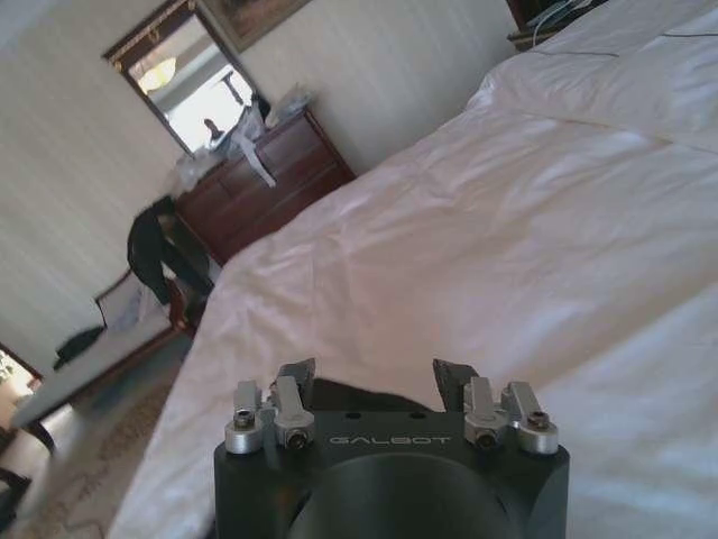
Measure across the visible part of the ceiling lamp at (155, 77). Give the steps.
Physical span ≈ 29.2 cm
Endpoints: (140, 87), (175, 65)
Apparent span = √((175 - 140)² + (87 - 65)²) = 41 px
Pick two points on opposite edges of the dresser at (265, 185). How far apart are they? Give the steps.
Physical span ≈ 114.6 cm
Endpoints: (192, 234), (330, 142)
Apparent span = √((330 - 192)² + (234 - 142)²) = 166 px
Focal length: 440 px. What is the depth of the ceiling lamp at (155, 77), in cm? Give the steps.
Distance = focal length · physical span / apparent span = 440 · 29.2 / 41 = 313.4 cm
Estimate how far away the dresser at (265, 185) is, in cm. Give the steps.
Distance = focal length · physical span / apparent span = 440 · 114.6 / 166 = 303.8 cm
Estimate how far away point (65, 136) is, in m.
3.153
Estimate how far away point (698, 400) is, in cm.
33.9
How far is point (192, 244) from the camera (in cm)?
313.4
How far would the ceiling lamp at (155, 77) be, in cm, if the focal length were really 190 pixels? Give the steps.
Distance = focal length · physical span / apparent span = 190 · 29.2 / 41 = 135.3 cm
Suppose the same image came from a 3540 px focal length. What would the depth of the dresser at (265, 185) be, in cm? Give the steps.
Distance = focal length · physical span / apparent span = 3540 · 114.6 / 166 = 2443.9 cm
